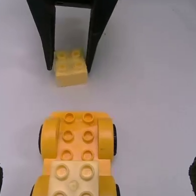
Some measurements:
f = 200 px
Gripper aimed at the pale yellow block at (x=72, y=191), within 2 centimeters? Return a boolean.
=> False
